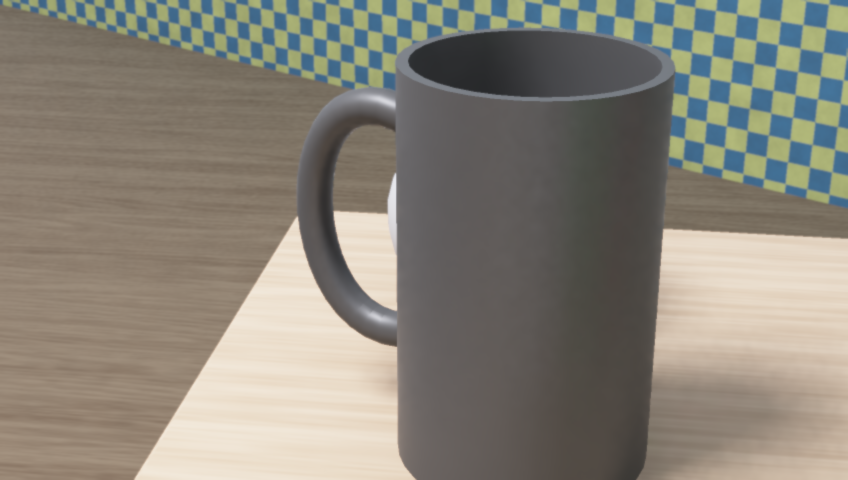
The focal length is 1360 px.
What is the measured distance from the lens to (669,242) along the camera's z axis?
0.493m

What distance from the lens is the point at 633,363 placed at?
0.330 m

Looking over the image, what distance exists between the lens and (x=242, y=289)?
2.565 metres

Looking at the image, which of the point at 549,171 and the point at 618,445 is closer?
the point at 549,171

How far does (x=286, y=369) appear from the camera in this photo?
1.321 feet

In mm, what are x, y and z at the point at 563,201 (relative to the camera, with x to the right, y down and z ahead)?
(31, -9, 302)

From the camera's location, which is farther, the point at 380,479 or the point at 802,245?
the point at 802,245

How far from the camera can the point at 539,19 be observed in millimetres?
3332

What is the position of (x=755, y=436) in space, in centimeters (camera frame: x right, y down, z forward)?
(9.0, 5.3, 36.8)

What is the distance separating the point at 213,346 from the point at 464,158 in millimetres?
2088

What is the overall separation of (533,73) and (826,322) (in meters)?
0.144

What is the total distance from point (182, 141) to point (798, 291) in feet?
9.921

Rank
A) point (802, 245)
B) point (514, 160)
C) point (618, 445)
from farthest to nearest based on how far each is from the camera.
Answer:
point (802, 245) > point (618, 445) > point (514, 160)

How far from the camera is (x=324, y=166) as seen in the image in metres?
0.362

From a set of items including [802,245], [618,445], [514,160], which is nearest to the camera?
[514,160]

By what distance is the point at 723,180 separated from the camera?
312.5 centimetres

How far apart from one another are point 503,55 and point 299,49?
3597mm

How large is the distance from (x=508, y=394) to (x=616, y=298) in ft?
0.112

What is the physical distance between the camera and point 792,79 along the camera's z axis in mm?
2955

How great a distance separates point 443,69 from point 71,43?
13.525 feet

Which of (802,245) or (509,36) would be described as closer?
(509,36)

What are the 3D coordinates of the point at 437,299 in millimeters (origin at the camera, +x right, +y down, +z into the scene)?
(3, 14, 321)

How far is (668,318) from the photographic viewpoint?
43.5 centimetres
